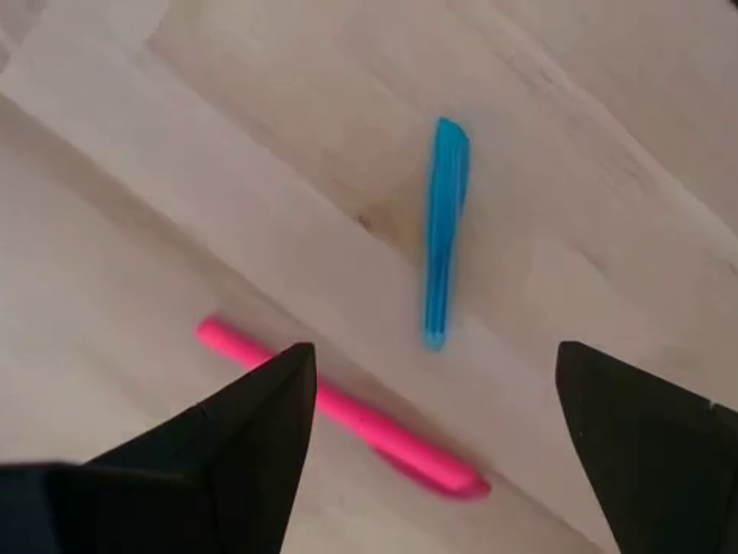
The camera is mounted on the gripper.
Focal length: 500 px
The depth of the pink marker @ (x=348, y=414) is 20.7 centimetres.
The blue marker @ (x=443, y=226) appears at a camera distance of 19.4 centimetres.
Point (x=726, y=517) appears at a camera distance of 5.8 centimetres.
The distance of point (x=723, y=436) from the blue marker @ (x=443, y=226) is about 13.9 centimetres.
